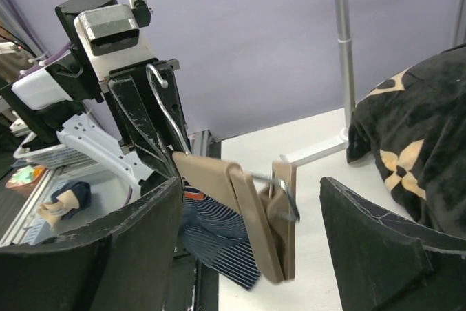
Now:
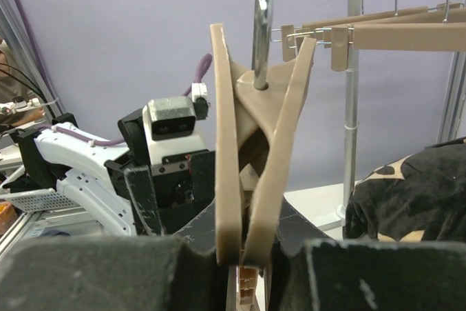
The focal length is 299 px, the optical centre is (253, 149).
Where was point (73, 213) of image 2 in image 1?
[89, 165]
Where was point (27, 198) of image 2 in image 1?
[46, 155]
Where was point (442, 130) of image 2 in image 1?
[456, 36]
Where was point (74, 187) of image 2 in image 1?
[73, 136]
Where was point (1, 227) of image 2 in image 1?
hidden
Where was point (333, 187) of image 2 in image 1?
[339, 110]
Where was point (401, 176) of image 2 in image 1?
[402, 88]
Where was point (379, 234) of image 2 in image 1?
[381, 151]
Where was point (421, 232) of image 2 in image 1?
[420, 142]
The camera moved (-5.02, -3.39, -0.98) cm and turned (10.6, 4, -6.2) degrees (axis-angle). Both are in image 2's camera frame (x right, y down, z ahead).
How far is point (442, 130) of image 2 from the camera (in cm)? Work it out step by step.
In image 1: (456, 36)
Lens distortion: small
Corrected for the turn = (456, 36) rotated by (-10.6, -4, 6.2) degrees = (426, 118)
Parallax in x = 426 - 442 = -16 px
Pixels from centre = 426 - 253 = 173 px
Depth = (focal length · move right - pixels from centre · move ahead) / parallax = (299 · (-5.02) - 173 · (-0.98)) / (-16) = (-1500.98 - (-169.54)) / (-16) = -1331.44 / (-16) = 83.2 cm
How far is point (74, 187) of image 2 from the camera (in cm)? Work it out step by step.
In image 1: (73, 136)
Lens distortion: small
Corrected for the turn = (73, 136) rotated by (-10.6, -4, 6.2) degrees = (42, 171)
Parallax in x = 42 - 74 = -32 px
Pixels from centre = 42 - 253 = -211 px
Depth = (focal length · move right - pixels from centre · move ahead) / parallax = (299 · (-5.02) - (-211) · (-0.98)) / (-32) = (-1500.98 - 206.78) / (-32) = -1707.76 / (-32) = 53.4 cm
